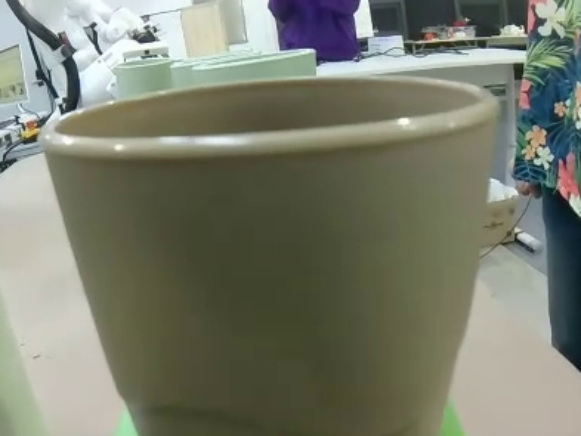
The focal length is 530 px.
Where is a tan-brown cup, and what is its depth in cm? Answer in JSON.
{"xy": [275, 240], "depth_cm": 6.1}
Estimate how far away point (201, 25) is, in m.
2.513
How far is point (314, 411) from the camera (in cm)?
7.4
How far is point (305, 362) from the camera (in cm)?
6.9
